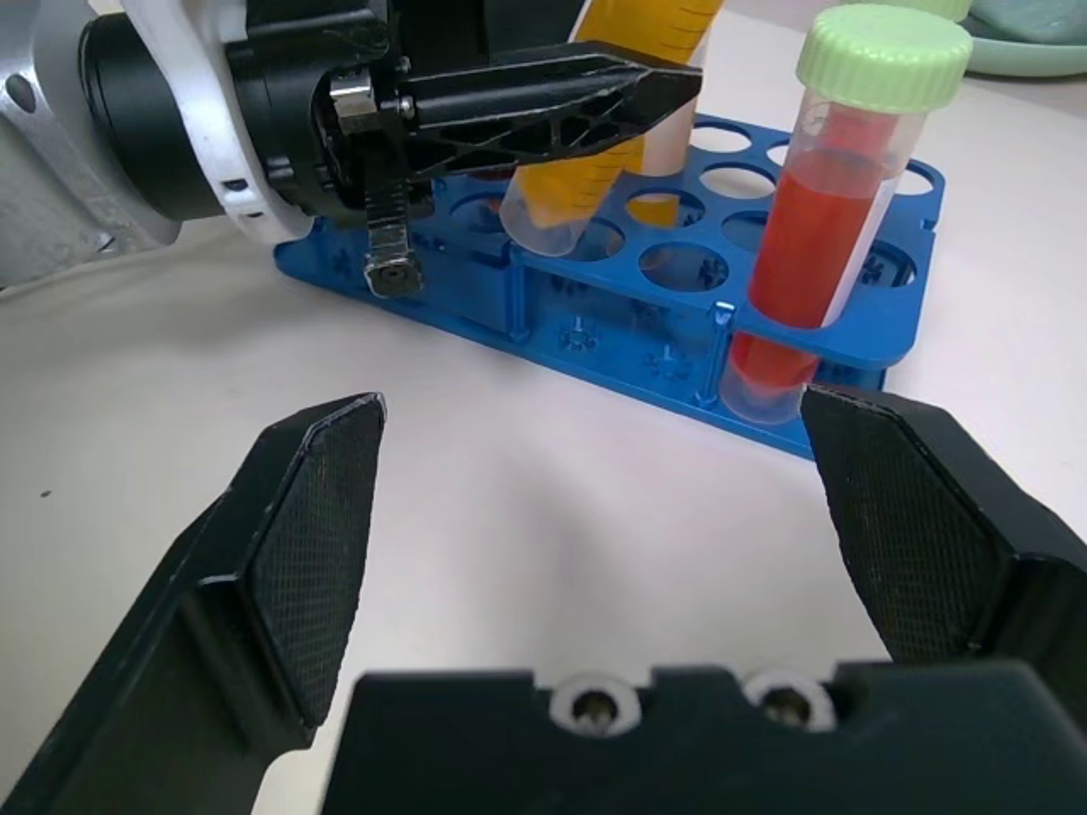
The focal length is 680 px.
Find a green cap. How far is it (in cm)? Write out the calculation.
Position in the image: (870, 58)
Edge pixels: (808, 39), (961, 77)
Span in the image = sqrt((961 - 808)^2 + (77 - 39)^2) = 158 px
Real span ≈ 3.2 cm
Depth = focal length * real span / span in the image = 680 * 3.2 / 158 = 13.8 cm
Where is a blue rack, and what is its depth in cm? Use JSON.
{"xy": [636, 314], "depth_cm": 21.4}
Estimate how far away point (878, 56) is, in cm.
13.5
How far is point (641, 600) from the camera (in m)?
0.18
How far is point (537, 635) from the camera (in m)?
0.17
